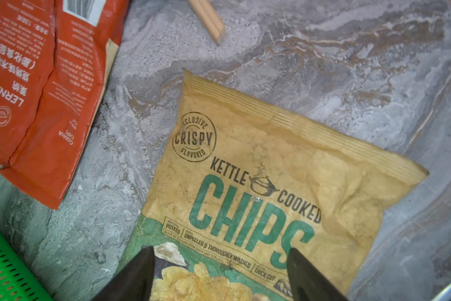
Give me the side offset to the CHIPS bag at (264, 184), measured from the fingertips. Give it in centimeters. right by 4.0
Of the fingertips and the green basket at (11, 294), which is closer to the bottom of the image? The green basket at (11, 294)
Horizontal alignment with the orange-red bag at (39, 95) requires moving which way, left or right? left
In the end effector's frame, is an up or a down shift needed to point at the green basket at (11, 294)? down
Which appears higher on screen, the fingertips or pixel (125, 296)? The fingertips
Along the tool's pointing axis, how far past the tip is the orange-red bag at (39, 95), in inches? 6.6
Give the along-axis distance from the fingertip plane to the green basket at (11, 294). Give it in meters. 0.047
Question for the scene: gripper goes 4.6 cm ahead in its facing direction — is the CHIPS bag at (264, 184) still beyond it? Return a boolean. True
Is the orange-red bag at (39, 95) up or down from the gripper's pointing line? up
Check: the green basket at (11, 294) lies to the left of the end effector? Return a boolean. True
